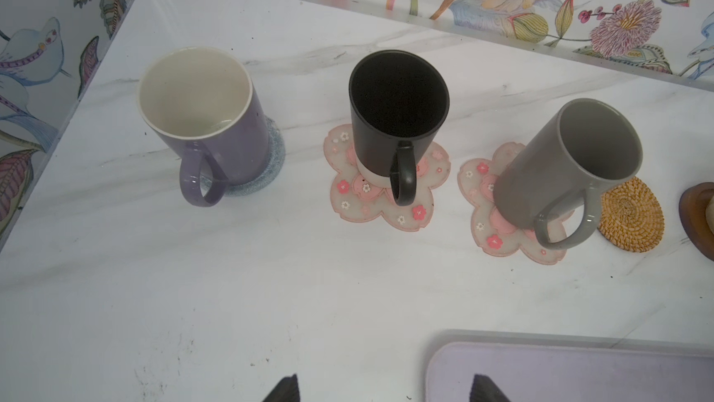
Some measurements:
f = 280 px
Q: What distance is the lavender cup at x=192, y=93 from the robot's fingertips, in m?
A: 0.302 meters
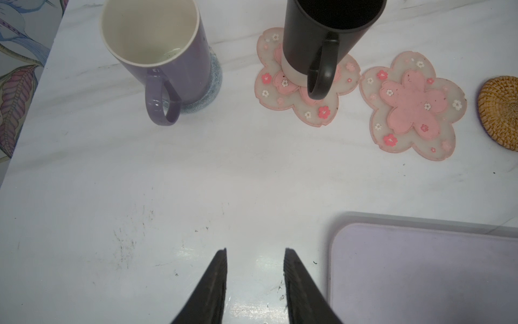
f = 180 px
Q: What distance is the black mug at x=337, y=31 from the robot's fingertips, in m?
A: 0.171 meters
